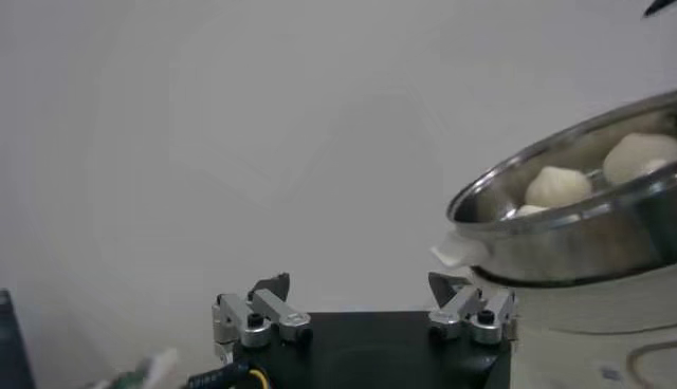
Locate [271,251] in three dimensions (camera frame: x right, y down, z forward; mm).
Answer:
(-138, 104, 716)

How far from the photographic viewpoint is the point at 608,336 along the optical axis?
0.307 meters

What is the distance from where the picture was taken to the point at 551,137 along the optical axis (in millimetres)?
512

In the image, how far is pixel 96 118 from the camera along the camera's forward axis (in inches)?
27.47

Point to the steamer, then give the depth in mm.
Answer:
(551, 228), 296 mm

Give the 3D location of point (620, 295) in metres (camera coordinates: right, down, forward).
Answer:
(0.234, 0.079, 0.287)

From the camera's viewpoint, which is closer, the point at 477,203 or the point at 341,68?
the point at 477,203

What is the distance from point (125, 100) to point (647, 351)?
2.820 ft

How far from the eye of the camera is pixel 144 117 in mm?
694

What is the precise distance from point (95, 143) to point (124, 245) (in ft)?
0.710

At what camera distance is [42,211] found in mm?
719

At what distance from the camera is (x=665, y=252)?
267 mm

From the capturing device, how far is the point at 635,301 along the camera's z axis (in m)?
0.285

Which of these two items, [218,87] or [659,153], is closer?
[659,153]

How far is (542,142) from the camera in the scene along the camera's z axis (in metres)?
0.519

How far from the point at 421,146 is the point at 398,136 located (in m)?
0.049

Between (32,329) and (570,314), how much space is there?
98.7cm

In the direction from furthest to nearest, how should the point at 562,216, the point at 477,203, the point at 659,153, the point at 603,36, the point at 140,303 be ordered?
the point at 140,303 > the point at 603,36 > the point at 477,203 > the point at 659,153 > the point at 562,216
